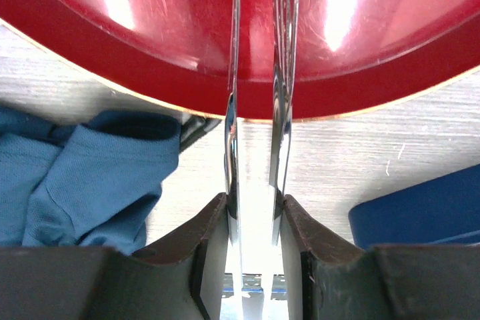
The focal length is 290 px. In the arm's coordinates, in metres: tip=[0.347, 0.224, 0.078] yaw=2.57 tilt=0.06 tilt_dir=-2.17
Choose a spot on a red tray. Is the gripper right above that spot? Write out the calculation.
Red tray: at (385, 48)
Spot straight below the gripper: (254, 120)
Offset right in the picture ≈ 0.071 m
Offset up in the picture ≈ 0.053 m
Picture right, in the arm's axes = (cos(yaw), sin(yaw)) = (cos(2.57), sin(2.57)) = (-0.841, 0.541)
Picture up, in the arm's axes = (-sin(yaw), cos(yaw)) = (-0.541, -0.841)
Move = offset right · picture right + offset up · picture up = 0.071 · (-0.841, 0.541) + 0.053 · (-0.541, -0.841) = (-0.088, -0.006) m
Goal = tip + move = (0.347, 0.224) + (-0.088, -0.006) = (0.259, 0.218) m
Length of the move = √((-0.088)² + (-0.006)²) = 0.088 m
Lined up (within 0.02 m)? 0.088 ≥ 0.02, so no
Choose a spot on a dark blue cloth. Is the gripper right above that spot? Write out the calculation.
Dark blue cloth: at (71, 178)
Spot straight below the gripper: (254, 120)
Offset right in the picture ≈ -0.123 m
Offset up in the picture ≈ -0.025 m
Picture right, in the arm's axes = (cos(yaw), sin(yaw)) = (cos(2.57), sin(2.57)) = (-0.841, 0.541)
Picture up, in the arm's axes = (-sin(yaw), cos(yaw)) = (-0.541, -0.841)
Move = offset right · picture right + offset up · picture up = -0.123 · (-0.841, 0.541) + (-0.025) · (-0.541, -0.841) = (0.117, -0.046) m
Goal = tip + move = (0.347, 0.224) + (0.117, -0.046) = (0.464, 0.178) m
Length of the move = √(0.117² + (-0.046)²) = 0.126 m
Lined up (within 0.02 m)? 0.126 ≥ 0.02, so no
